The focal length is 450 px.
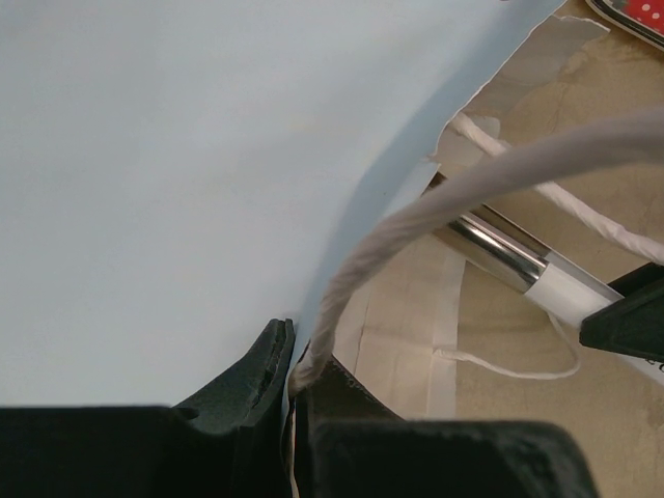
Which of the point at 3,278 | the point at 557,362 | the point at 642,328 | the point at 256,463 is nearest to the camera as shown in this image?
the point at 256,463

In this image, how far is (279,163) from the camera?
0.282 m

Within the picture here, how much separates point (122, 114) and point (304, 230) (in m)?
0.136

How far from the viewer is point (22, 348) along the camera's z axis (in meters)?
0.267

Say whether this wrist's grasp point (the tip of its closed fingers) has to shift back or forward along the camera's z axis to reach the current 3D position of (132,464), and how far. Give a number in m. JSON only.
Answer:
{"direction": "back", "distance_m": 0.117}

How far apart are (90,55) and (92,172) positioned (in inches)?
2.93

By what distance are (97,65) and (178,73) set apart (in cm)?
5.2

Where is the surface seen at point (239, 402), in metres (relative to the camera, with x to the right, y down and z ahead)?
(-0.017, 0.027, 0.079)

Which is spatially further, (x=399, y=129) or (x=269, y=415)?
(x=399, y=129)

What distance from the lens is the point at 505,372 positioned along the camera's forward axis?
0.301m

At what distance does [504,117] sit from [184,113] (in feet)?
0.698

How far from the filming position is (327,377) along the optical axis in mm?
94

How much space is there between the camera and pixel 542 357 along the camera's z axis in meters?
0.305

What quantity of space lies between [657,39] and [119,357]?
41.9 cm

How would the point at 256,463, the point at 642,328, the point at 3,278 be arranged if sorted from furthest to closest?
the point at 3,278 > the point at 642,328 > the point at 256,463

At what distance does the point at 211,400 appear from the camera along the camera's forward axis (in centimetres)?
7.9

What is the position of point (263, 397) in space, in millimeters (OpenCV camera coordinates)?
(-13, 28, 82)

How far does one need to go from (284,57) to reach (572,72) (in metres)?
0.200

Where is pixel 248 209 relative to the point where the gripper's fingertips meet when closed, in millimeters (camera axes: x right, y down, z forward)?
(-41, -50, 131)

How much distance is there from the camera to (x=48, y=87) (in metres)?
0.275

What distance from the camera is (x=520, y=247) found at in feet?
0.689

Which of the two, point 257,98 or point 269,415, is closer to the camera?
point 269,415

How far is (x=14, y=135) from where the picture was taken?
27.2 centimetres

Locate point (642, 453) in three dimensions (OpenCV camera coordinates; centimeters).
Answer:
(21.6, 14.3, 31.2)

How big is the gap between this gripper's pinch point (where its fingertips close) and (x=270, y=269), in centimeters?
13.1

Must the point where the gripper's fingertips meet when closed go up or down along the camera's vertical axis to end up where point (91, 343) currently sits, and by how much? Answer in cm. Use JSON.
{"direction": "down", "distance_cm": 3.3}

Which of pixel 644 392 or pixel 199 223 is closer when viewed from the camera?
pixel 199 223
